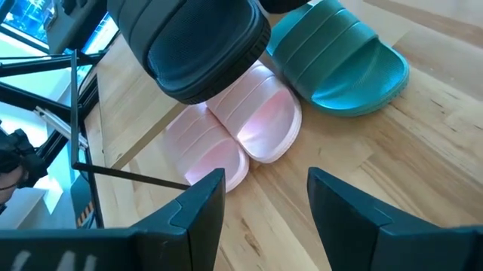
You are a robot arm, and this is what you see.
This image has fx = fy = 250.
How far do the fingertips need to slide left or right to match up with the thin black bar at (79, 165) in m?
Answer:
0.171 metres left
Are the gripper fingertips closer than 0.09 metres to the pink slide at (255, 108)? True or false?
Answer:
false
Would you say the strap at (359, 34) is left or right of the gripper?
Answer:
right
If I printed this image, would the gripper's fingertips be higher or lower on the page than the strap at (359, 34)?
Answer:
lower
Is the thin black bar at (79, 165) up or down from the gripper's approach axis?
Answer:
down
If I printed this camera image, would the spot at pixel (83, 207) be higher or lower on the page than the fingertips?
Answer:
lower
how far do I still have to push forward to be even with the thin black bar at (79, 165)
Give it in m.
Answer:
~0.113 metres
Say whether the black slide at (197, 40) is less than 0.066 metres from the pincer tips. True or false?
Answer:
false
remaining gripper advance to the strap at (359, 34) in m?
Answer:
~0.180 metres
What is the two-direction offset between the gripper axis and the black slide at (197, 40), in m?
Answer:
0.045 metres left; 0.059 metres up
